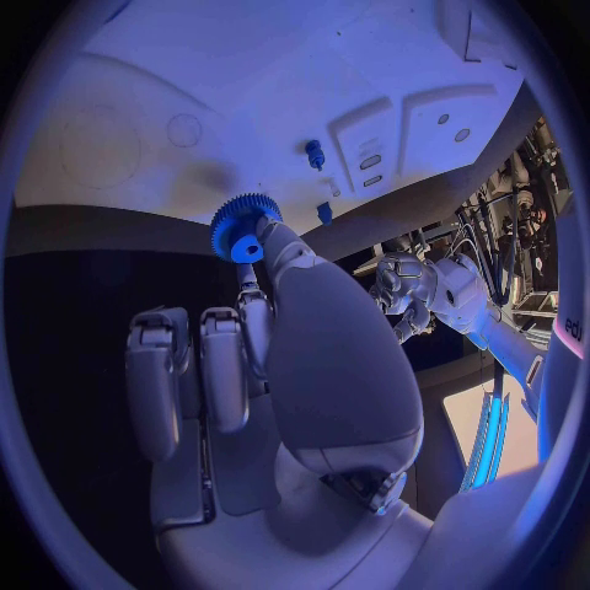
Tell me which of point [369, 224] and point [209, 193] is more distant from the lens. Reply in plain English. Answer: Of the two, point [369, 224] and point [209, 193], the farther is point [369, 224].
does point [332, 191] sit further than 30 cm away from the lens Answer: No
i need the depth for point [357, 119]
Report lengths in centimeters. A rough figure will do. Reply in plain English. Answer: From the viewpoint of this photo, point [357, 119] is 9 cm away.
